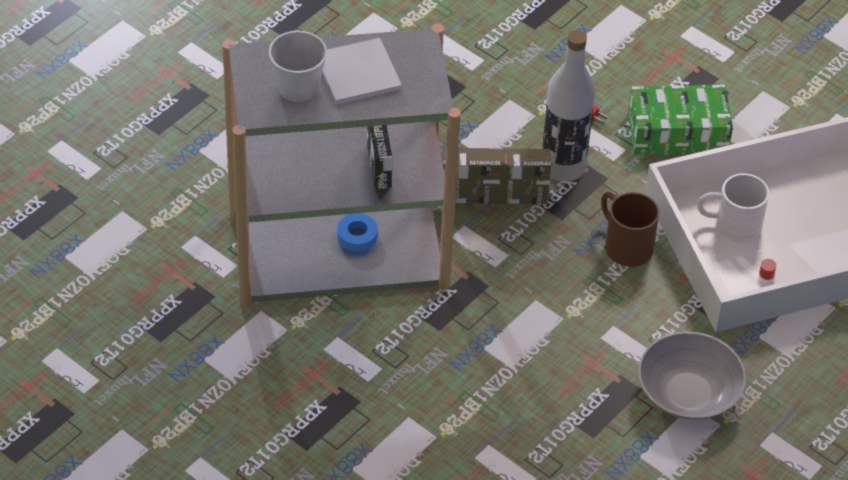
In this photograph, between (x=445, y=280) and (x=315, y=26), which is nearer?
(x=445, y=280)

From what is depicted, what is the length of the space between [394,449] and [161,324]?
0.433 meters

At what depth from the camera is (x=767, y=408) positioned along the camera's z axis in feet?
12.862

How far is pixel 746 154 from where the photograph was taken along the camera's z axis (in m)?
4.187

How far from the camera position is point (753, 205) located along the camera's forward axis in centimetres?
415.8

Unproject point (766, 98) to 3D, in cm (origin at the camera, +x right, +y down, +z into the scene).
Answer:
(58.3, -24.1, 434.1)

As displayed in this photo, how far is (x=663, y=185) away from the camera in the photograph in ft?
13.475

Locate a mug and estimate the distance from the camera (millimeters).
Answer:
[739,207], 4068 millimeters

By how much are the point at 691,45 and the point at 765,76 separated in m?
0.141

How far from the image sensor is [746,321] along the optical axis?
13.184 ft

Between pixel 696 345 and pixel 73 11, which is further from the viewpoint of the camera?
pixel 73 11

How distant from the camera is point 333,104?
3.750 metres

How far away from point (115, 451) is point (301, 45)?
0.672m

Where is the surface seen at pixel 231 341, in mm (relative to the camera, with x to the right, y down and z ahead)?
(-300, 158, 3972)

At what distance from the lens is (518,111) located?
4.304 metres

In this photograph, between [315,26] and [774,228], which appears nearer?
[774,228]

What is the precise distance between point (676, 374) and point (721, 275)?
0.218 m

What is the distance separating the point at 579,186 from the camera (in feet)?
13.781
